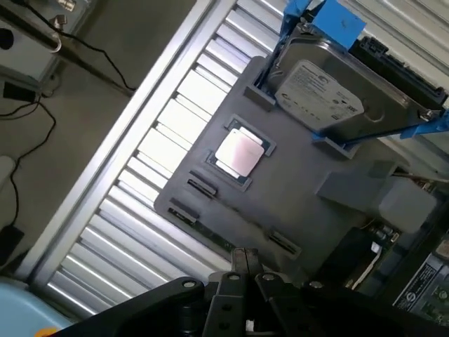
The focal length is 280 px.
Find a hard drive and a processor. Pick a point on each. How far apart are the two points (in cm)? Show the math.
Hard drive: at (320, 88), depth ≈ 20.6 cm
Processor: at (239, 151), depth ≈ 29.3 cm
Gap in the image plane ≈ 6.9 cm
Depth gap = 29.3 − 20.6 = 8.7 cm
Distance = √(gap in the image plane² + depth gap²) = √(6.9² + 8.7²) = 11.1 cm
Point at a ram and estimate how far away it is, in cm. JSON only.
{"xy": [208, 230], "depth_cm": 30.2}
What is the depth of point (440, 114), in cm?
15.9
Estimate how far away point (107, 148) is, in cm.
31.2
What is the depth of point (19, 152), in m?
1.177
